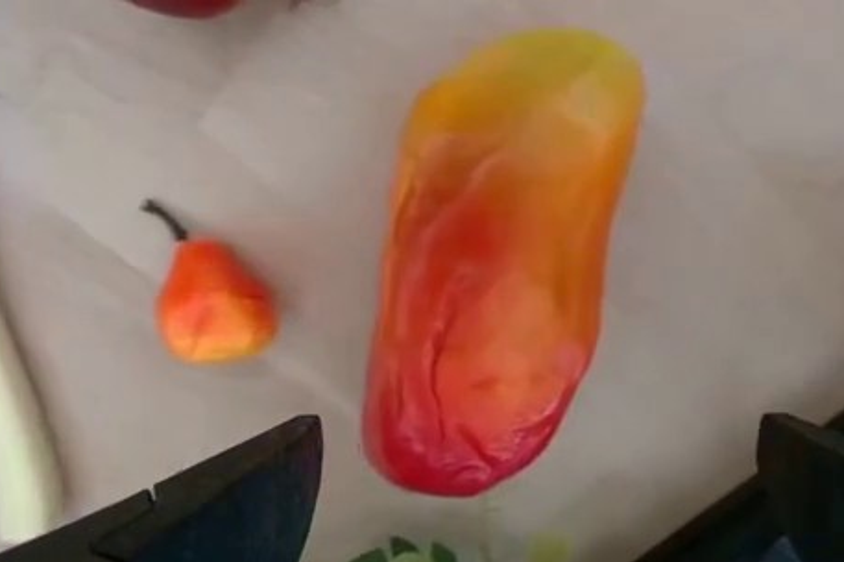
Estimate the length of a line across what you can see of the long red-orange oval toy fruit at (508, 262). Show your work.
True size ≈ 4.9 cm
Edges: (386, 239), (602, 281)
Size in the image = √((602 - 386)² + (281 - 239)²) = 220 px
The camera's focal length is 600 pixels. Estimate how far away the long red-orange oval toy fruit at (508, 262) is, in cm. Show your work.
Distance = focal length · true size / size in the image = 600 · 4.9 / 220 = 13.4 cm
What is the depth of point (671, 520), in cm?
21.7
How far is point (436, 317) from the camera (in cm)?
13.0
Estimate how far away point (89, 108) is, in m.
0.157
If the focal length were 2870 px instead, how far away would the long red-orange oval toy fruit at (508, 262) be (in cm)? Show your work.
Distance = focal length · true size / size in the image = 2870 · 4.9 / 220 = 63.9 cm
